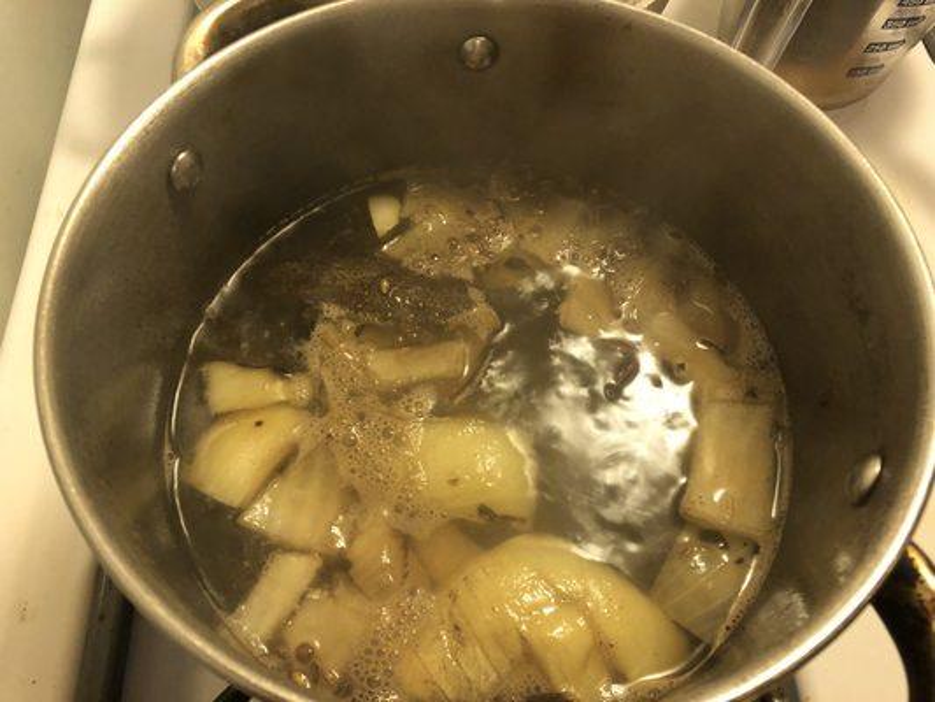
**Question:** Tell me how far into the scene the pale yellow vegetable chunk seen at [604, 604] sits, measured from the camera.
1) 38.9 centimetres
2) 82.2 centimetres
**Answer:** 1) 38.9 centimetres

